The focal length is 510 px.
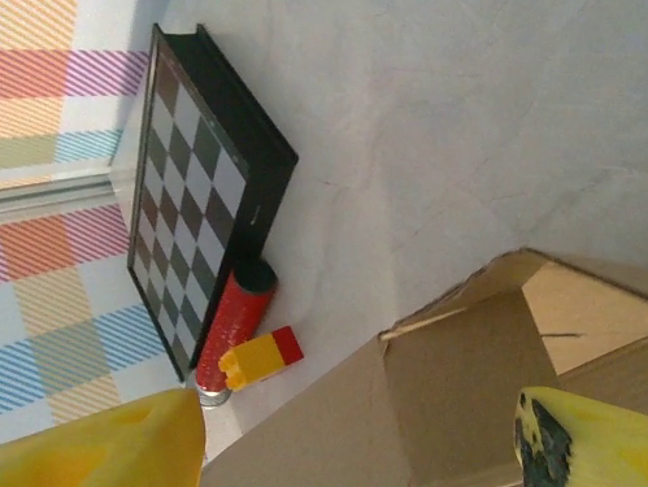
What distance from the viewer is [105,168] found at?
821 mm

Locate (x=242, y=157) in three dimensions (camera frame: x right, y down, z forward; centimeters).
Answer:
(-5.8, -6.2, 36.6)

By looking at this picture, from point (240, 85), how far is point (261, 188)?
0.316ft

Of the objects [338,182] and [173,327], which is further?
[173,327]

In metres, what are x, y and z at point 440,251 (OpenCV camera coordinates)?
(0.067, 0.004, 0.291)

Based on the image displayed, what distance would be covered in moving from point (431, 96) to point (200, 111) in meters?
0.21

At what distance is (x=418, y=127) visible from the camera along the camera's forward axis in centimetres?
28.1

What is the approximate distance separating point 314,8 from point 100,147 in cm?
53.3

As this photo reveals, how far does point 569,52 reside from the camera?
0.20m

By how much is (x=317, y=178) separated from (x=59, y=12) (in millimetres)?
313

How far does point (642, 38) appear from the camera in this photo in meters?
0.18

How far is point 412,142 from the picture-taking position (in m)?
0.29

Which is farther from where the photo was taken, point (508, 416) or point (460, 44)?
point (460, 44)

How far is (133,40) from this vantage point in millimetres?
551

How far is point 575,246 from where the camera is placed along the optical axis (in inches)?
8.82

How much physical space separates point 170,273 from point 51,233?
0.36 meters

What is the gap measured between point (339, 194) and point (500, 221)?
5.09 inches

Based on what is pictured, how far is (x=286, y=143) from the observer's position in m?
0.39

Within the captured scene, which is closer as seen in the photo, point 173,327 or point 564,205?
point 564,205

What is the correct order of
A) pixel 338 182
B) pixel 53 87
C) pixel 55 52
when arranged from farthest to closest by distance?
pixel 53 87 > pixel 55 52 > pixel 338 182

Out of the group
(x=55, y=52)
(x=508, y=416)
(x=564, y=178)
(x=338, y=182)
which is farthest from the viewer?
(x=55, y=52)

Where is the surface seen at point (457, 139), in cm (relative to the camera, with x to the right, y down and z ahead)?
(7.0, -5.5, 26.2)

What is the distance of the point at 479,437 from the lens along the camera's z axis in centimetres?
12.1
